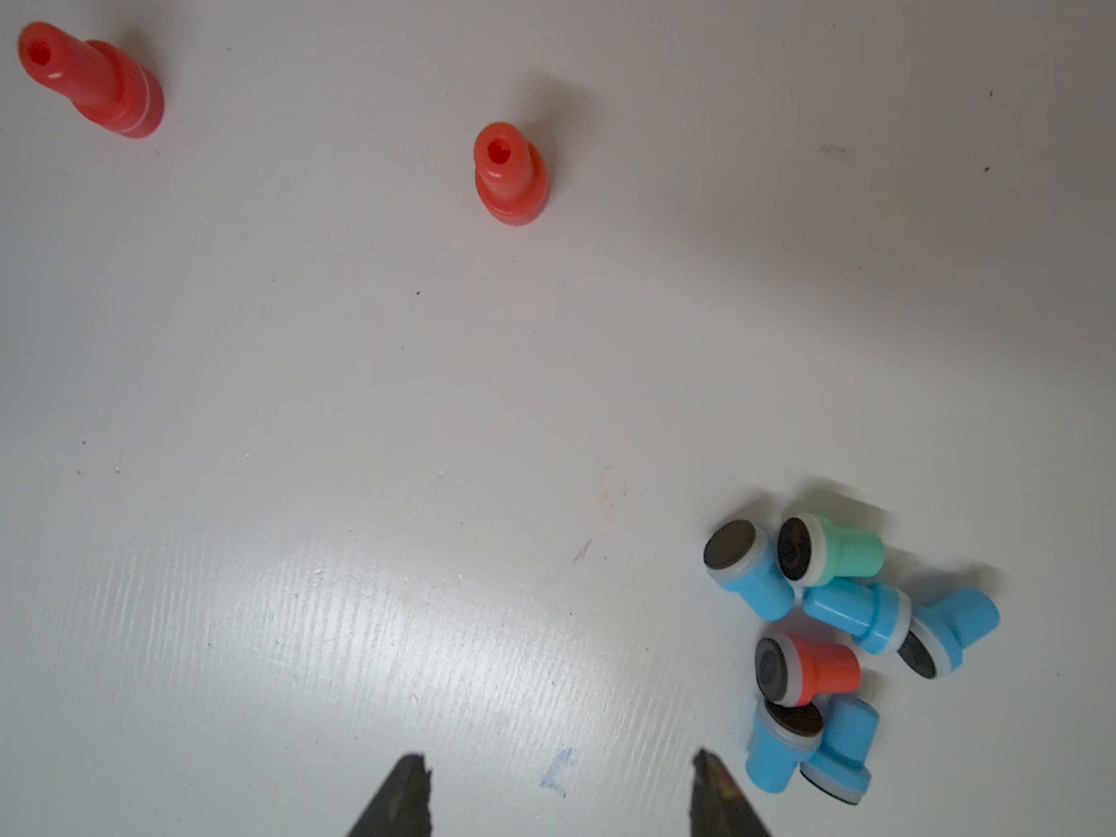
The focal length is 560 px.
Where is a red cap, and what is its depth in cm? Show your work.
Pixel: (512, 176)
Opposite edges: (508, 124), (514, 225)
Apparent size = √((514 - 508)² + (225 - 124)²) = 101 px
True size ≈ 3.4 cm
Distance from the camera = focal length × true size / apparent size = 560 × 3.4 / 101 = 18.9 cm
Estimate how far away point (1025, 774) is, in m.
0.246
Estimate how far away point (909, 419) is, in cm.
22.4
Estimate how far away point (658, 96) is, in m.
0.208
